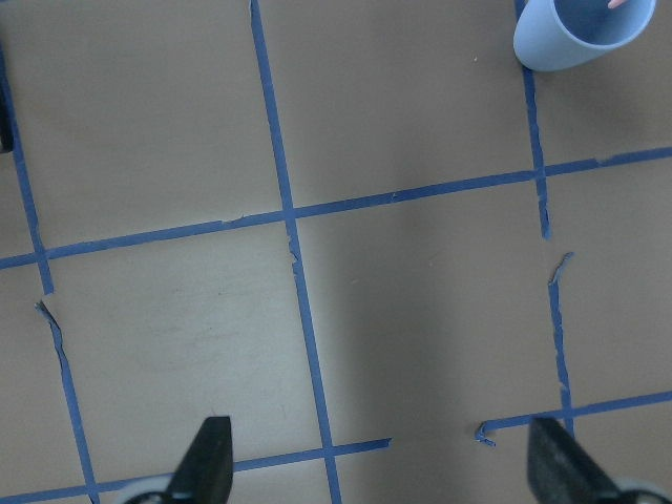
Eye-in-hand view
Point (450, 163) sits 46.1 cm from the camera.
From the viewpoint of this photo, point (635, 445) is 48.9 cm away.
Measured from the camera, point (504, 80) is 45.4 cm away.
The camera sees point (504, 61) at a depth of 45.2 cm.
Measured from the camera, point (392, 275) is 47.1 cm away.
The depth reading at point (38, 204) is 46.1 cm.
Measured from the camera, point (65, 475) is 48.9 cm away.
